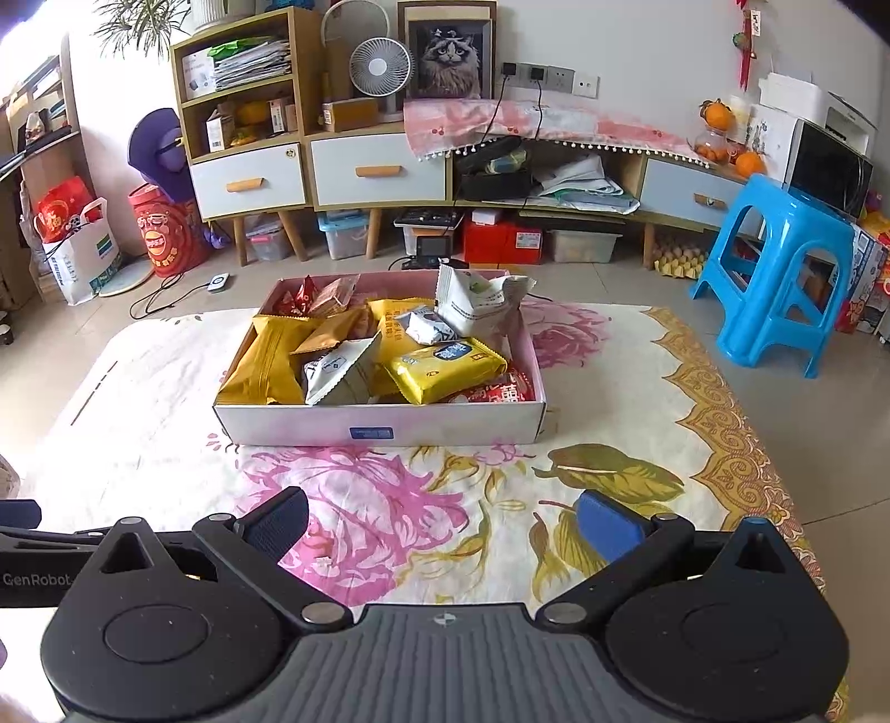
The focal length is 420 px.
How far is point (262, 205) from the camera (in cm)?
104.3
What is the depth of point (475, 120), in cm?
90.7
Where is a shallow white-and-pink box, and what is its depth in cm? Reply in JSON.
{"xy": [483, 422], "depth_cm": 29.8}
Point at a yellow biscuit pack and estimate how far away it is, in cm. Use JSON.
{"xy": [428, 375], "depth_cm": 29.2}
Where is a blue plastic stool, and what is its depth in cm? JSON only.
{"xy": [758, 307], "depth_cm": 79.7}
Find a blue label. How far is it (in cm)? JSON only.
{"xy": [360, 432], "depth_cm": 30.2}
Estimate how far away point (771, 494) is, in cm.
27.0
